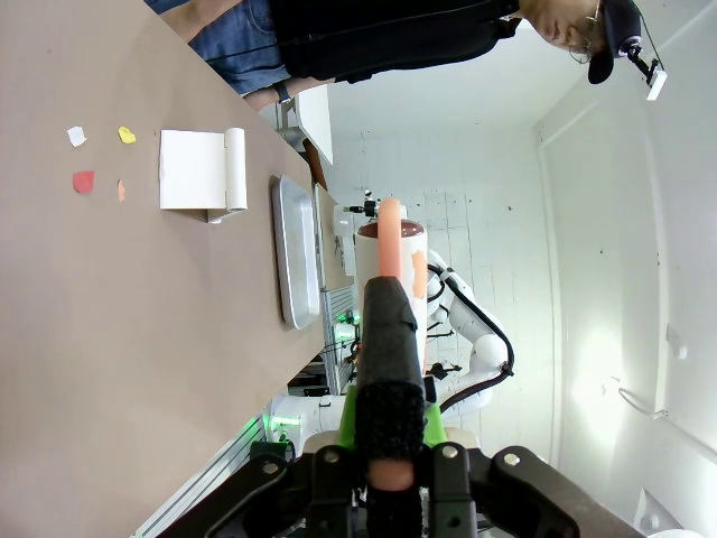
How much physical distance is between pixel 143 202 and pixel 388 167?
3795 mm

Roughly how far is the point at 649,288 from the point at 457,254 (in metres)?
1.99

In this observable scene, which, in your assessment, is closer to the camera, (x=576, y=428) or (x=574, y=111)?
(x=574, y=111)

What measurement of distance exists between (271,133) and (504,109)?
3.25 metres

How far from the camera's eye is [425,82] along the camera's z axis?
316.2cm

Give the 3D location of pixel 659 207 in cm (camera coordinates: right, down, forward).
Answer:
(182.0, -40.6, 197.0)

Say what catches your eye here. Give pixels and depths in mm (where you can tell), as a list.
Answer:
- salmon handle [389, 241]
- table [91, 337]: 313 mm

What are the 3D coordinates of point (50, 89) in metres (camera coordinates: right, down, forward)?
(-0.270, -0.163, 0.256)

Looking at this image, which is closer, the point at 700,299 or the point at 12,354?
the point at 12,354

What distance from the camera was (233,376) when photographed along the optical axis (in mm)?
615

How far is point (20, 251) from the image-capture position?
0.24m

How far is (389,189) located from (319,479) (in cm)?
405.8

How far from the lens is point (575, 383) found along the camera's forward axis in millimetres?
3368

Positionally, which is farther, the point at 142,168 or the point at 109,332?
the point at 142,168

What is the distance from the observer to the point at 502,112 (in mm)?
3552

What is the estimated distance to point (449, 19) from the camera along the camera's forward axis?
67.4cm

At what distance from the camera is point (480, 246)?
3882mm

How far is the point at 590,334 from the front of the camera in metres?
3.06
